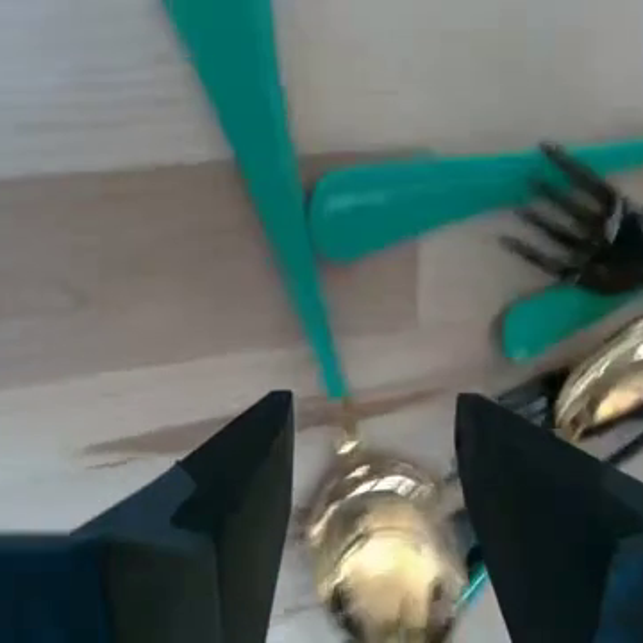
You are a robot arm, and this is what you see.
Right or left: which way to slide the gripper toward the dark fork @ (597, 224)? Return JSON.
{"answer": "right"}
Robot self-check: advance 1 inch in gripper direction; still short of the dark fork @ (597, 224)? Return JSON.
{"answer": true}
